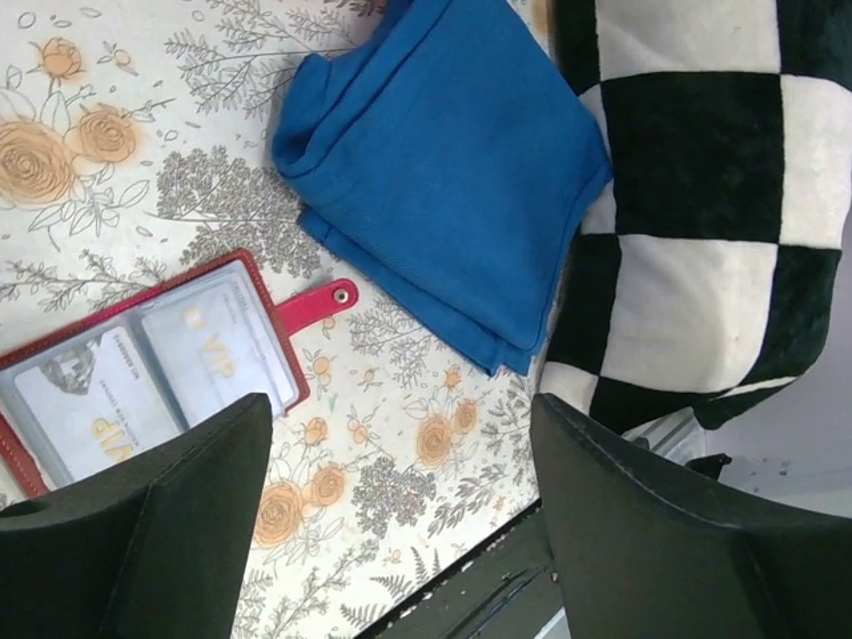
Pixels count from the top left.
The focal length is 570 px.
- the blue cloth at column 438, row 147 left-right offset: 22 millimeters right
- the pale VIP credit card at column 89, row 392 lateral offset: 153 millimeters left
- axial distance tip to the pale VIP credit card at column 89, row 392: 70 millimeters
